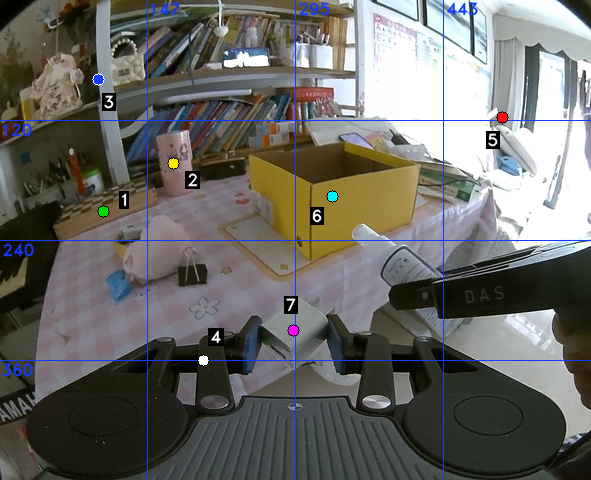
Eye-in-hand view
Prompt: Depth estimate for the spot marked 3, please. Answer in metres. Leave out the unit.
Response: 0.522

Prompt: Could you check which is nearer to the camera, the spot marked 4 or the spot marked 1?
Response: spot marked 4

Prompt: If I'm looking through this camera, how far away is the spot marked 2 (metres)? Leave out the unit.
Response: 0.627

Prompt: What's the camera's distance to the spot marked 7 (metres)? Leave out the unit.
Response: 0.135

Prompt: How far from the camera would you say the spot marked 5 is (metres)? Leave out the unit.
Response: 2.599

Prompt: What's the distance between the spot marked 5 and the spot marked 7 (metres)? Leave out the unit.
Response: 4.166

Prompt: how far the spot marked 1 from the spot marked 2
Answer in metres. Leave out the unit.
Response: 0.218

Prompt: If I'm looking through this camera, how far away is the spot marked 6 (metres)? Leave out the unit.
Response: 0.377

